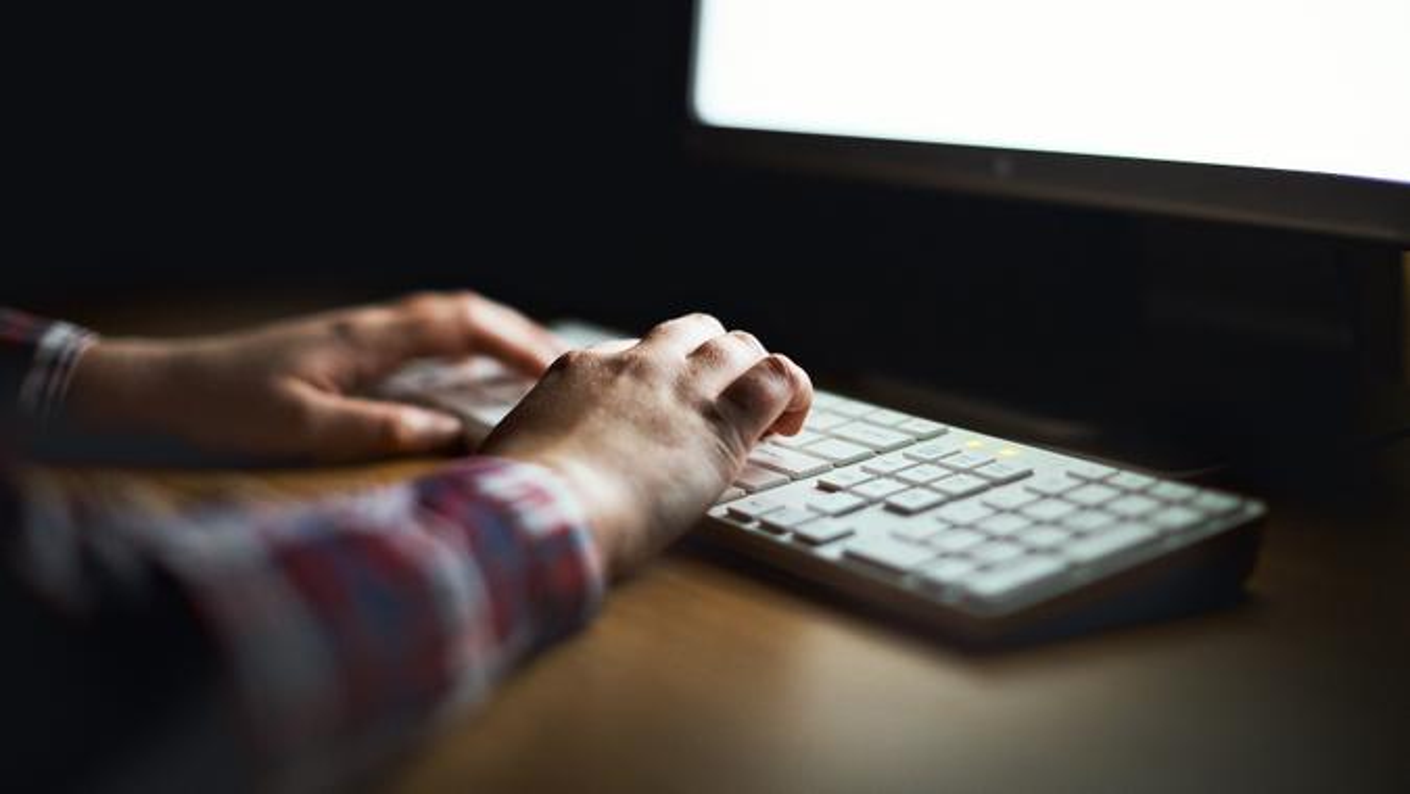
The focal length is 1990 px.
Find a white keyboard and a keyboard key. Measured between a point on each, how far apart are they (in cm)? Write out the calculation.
White keyboard: pixel (938, 512), depth ≈ 67.1 cm
Keyboard key: pixel (1014, 577), depth ≈ 62.2 cm
Offset in the image plane ≈ 2.5 cm
Depth offset = 67.1 - 62.2 = 4.9 cm
Distance = sqrt(offset in the image plane^2 + depth offset^2) = sqrt(2.5^2 + 4.9^2) = 5.5 cm
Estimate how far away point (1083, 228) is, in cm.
97.9
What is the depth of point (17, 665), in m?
0.539
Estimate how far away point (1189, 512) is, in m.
0.663
